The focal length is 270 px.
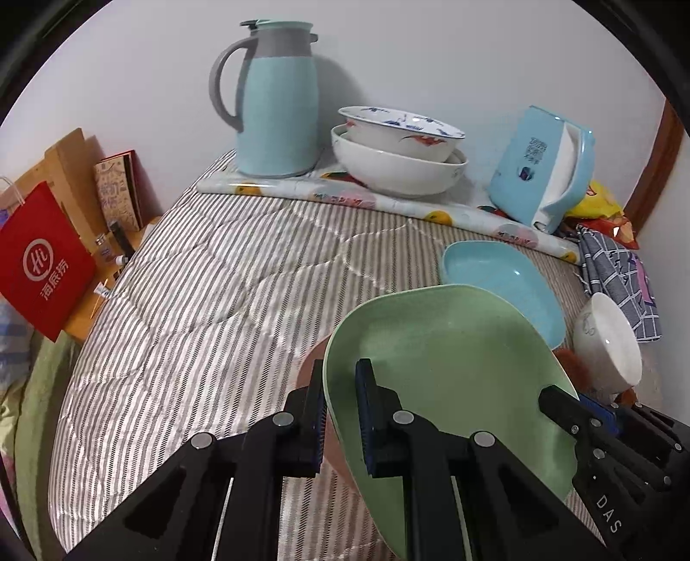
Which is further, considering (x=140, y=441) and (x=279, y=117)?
(x=279, y=117)

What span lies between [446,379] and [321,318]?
11.7 cm

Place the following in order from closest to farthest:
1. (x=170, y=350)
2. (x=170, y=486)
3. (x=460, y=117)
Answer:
1. (x=170, y=486)
2. (x=170, y=350)
3. (x=460, y=117)

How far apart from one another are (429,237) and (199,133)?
1.600 ft

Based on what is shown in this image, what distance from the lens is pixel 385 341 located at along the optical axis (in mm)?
151

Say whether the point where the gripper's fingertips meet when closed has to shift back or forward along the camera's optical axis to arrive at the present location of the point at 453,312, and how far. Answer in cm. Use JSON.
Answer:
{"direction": "forward", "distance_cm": 2.7}

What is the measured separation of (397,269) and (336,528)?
23.5 centimetres

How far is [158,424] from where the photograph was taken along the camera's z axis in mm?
152

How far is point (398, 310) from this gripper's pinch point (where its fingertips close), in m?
0.049

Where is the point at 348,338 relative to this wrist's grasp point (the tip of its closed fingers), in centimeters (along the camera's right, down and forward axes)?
(0.4, -1.5, 0.6)

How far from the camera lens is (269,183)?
30.6 cm

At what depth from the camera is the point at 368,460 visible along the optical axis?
0.069m

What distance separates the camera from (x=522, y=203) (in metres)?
0.317

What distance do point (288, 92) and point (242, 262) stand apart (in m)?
0.227

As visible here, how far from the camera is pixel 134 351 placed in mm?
183

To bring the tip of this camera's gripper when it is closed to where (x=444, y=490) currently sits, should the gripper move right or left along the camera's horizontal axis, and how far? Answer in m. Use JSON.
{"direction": "right", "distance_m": 0.025}

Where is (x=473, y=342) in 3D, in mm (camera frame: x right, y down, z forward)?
(86, 27, 156)

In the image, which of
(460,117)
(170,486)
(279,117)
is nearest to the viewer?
(170,486)

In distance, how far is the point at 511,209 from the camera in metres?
0.339

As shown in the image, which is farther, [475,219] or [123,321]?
[475,219]

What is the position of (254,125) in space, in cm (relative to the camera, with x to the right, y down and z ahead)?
(-11.4, -23.0, 28.1)

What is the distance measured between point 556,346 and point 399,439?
223 mm

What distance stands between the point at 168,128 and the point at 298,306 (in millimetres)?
522

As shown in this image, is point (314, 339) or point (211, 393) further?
point (314, 339)

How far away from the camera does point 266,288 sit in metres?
0.237

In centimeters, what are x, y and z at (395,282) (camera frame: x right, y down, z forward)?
(5.2, -1.7, 25.2)

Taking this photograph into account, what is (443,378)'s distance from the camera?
0.141 meters
